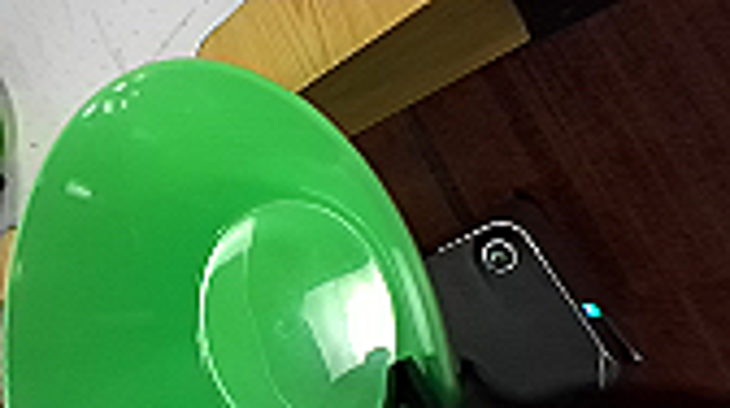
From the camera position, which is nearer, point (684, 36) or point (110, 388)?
point (110, 388)

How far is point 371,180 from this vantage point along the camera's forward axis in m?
0.101

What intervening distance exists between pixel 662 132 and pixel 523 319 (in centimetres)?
46.8

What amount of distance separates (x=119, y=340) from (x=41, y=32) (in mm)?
355

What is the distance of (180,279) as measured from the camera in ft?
0.640

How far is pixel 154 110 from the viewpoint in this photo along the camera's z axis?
0.144 m

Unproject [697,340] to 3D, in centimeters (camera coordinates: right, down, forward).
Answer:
(66.6, 27.5, 78.3)

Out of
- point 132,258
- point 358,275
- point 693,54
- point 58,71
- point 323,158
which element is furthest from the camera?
point 693,54

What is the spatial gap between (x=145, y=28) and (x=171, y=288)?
210 millimetres

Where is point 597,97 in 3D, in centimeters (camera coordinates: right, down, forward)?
(47.4, -21.7, 79.6)

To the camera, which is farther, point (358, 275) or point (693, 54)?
point (693, 54)

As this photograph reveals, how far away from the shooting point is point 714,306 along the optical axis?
760 mm

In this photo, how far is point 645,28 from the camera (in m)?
0.740

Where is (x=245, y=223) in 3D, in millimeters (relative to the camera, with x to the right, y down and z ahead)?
(-57, 9, 187)

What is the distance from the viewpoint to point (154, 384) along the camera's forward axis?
0.184m

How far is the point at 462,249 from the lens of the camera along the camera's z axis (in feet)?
2.235

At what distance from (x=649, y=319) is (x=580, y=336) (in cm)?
34.9

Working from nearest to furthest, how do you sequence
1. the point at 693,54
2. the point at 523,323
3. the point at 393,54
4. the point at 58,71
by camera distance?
the point at 393,54
the point at 58,71
the point at 523,323
the point at 693,54

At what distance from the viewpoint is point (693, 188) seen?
746 millimetres

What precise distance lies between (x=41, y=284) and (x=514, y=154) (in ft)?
2.883

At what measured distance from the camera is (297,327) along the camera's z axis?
0.176 m

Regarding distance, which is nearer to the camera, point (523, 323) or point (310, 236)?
point (310, 236)

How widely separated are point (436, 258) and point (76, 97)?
1.855ft
